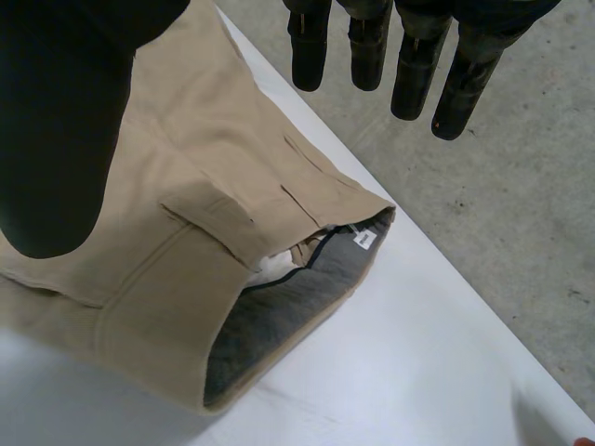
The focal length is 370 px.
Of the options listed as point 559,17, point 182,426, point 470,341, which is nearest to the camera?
point 182,426

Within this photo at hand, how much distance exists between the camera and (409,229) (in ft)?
1.943

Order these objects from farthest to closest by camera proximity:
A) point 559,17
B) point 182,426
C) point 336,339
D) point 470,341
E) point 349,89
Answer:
point 349,89 > point 559,17 > point 470,341 > point 336,339 > point 182,426

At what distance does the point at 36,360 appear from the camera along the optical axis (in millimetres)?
138

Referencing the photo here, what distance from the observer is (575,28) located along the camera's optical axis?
0.503m

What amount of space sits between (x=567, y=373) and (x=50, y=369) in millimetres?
673

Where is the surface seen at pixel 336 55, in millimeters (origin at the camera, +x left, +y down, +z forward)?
(-79, -311, 689)

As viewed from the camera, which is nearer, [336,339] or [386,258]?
[336,339]

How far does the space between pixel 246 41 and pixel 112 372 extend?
75.9cm

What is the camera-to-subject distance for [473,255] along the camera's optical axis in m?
0.599

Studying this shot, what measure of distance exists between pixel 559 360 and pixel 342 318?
0.472m

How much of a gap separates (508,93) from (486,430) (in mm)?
471

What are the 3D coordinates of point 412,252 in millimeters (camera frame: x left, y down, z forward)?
(-166, 46, 516)

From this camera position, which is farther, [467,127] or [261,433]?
[467,127]

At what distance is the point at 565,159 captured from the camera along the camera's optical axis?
0.523 m

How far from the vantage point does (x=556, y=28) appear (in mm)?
514

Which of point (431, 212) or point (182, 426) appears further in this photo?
point (431, 212)

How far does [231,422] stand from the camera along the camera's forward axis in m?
0.171

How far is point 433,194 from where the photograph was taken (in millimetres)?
623

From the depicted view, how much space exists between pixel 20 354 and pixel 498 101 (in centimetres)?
63.8

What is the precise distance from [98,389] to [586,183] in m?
0.626

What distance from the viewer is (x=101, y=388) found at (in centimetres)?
14.5

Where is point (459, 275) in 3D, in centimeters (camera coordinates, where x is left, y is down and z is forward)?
(-27.4, 9.2, 60.4)
